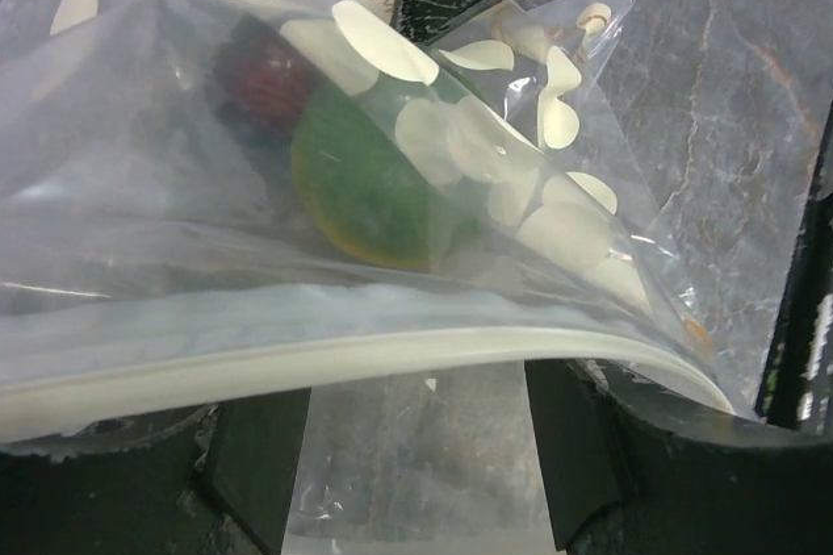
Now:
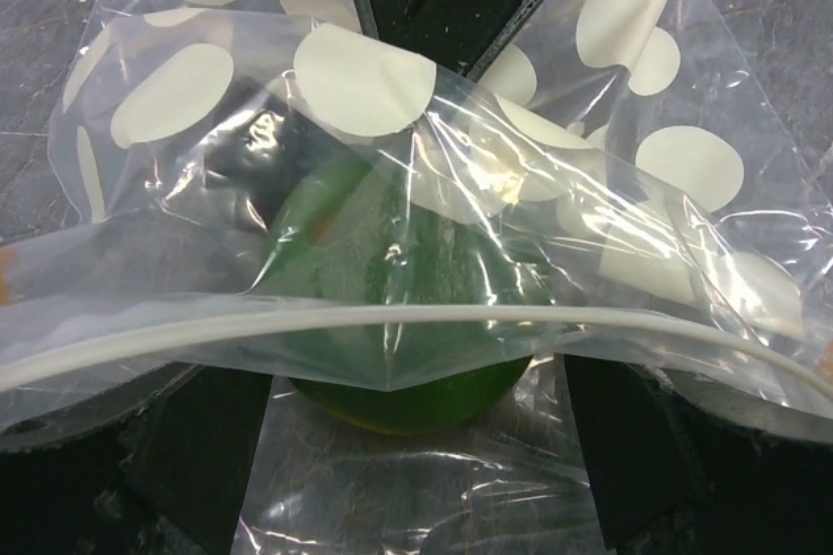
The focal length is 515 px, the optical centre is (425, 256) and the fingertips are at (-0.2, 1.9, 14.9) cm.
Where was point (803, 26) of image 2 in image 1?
[646, 130]
